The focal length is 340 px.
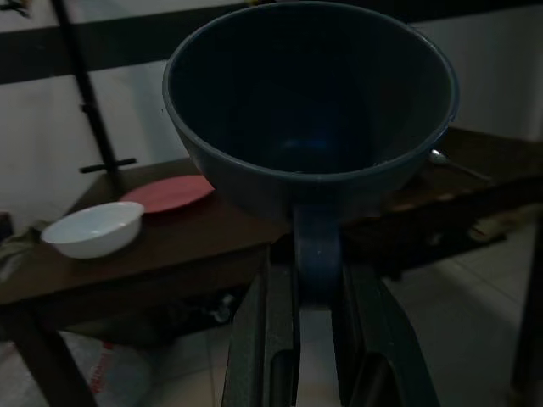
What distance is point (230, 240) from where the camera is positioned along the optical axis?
0.523 m

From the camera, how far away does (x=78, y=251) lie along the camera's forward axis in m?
0.497

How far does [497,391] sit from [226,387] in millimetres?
1135

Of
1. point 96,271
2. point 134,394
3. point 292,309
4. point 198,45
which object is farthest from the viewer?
point 134,394

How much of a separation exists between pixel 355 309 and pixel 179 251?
0.472m

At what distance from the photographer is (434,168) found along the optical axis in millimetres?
685

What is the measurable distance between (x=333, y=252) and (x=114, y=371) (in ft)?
3.686

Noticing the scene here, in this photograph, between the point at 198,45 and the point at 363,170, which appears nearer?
the point at 363,170

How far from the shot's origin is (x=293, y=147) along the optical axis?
7.20 inches

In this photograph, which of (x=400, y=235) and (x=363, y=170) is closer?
(x=363, y=170)

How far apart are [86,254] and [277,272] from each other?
51.2 cm

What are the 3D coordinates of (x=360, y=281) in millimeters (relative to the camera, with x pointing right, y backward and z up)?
(20, -83, -21)

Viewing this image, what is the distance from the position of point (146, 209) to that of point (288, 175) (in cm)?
66.7

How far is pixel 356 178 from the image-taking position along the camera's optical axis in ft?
0.291

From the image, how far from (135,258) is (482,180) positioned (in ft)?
1.932

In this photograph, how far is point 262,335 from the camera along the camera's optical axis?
0.229ft

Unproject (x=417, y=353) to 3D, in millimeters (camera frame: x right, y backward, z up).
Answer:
(29, -69, -32)

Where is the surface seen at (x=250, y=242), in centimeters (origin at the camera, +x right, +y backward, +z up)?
(-3.6, -50.7, -6.9)

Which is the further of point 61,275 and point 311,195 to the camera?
point 61,275

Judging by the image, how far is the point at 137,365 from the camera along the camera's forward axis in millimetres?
1035

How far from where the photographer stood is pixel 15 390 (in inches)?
31.87

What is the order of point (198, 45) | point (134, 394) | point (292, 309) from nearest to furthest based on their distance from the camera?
point (292, 309)
point (198, 45)
point (134, 394)

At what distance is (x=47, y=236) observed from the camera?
0.522 metres
